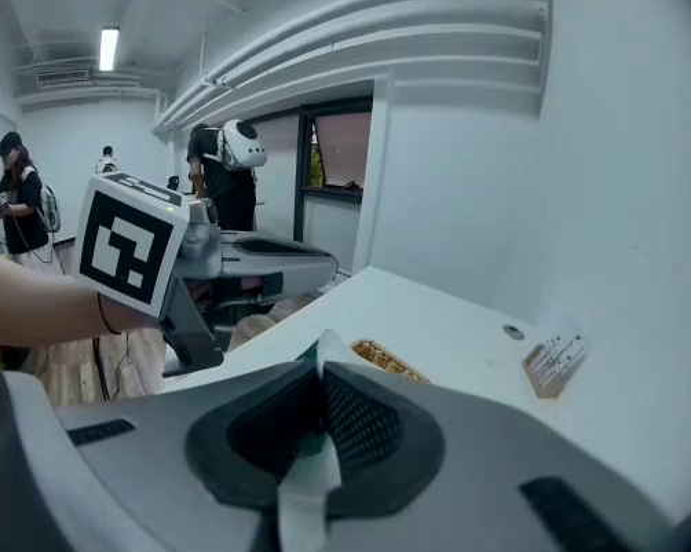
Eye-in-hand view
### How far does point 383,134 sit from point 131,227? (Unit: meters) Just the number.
1.5

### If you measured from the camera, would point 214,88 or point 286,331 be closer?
point 286,331

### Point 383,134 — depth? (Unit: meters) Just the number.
1.2

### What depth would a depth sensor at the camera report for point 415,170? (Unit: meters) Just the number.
1.2

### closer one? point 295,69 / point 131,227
point 131,227

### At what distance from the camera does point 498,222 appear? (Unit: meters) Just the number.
1.1

